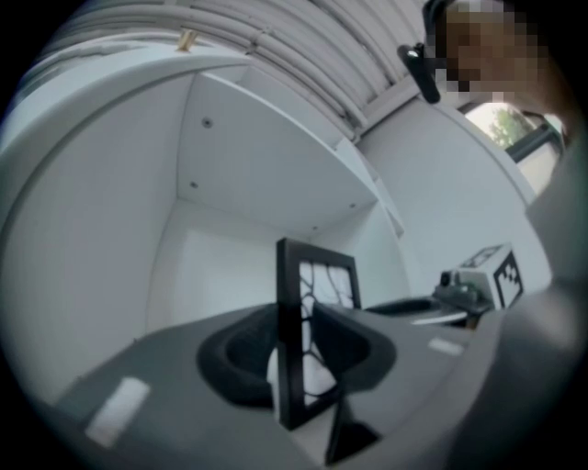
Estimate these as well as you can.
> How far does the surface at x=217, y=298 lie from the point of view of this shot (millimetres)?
Along the camera's viewing axis, the surface at x=217, y=298 is 223 mm out.
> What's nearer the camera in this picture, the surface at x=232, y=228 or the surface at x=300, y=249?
Between the surface at x=232, y=228 and the surface at x=300, y=249, the one that comes first in depth is the surface at x=300, y=249.
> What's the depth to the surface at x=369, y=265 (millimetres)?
The surface at x=369, y=265 lies at roughly 279 mm from the camera.
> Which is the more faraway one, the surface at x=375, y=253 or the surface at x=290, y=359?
Comparing how far the surface at x=375, y=253 and the surface at x=290, y=359 are from the camera, the farther is the surface at x=375, y=253.
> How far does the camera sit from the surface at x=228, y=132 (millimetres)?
From the lens, the surface at x=228, y=132 is about 140 mm away.
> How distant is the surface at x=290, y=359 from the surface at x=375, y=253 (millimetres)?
The surface at x=375, y=253 and the surface at x=290, y=359 sit about 265 mm from each other.
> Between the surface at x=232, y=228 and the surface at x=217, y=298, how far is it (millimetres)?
The straight-line distance between the surface at x=217, y=298 and the surface at x=232, y=228 is 149 mm.
